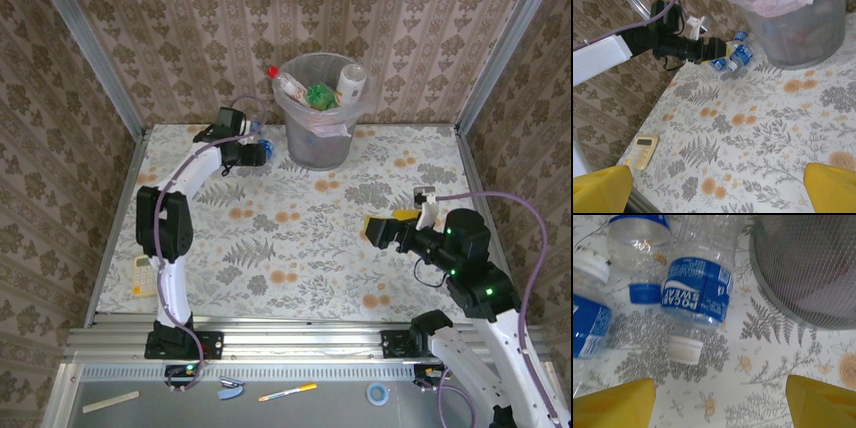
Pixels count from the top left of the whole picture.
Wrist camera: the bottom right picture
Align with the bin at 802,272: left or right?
right
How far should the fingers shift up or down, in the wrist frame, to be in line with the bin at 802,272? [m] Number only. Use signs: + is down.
-0.044
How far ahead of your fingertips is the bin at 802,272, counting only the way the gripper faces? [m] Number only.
0.087
